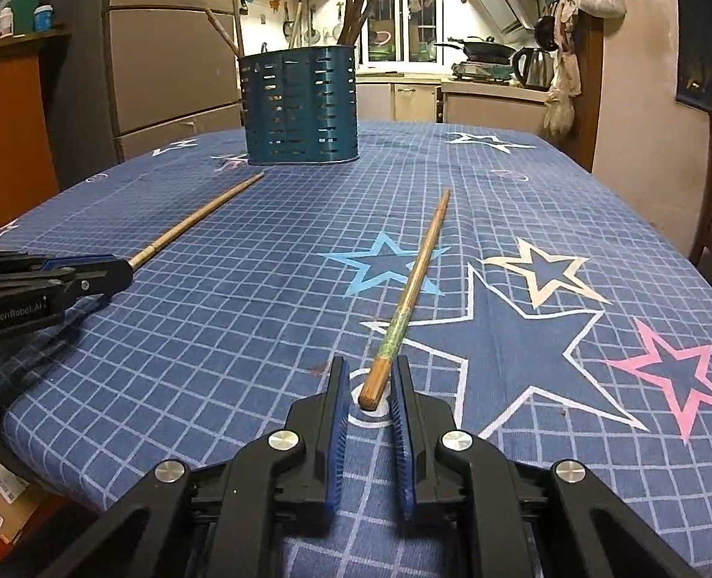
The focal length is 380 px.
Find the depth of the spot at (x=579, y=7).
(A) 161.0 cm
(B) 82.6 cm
B
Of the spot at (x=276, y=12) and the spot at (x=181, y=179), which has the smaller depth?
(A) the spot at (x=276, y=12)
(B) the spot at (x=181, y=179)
B
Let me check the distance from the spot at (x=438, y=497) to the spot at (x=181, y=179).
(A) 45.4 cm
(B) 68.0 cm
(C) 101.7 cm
A
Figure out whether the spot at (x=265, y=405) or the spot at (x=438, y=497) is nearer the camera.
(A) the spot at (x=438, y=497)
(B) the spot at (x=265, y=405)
A
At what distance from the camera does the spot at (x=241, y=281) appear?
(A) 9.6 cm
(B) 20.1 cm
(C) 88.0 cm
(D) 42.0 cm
B
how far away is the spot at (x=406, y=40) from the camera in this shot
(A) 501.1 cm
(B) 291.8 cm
B
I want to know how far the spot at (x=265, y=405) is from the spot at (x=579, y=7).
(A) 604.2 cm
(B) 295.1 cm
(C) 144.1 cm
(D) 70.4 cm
C
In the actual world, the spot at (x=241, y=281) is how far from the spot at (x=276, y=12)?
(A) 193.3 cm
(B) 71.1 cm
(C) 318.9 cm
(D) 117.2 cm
C
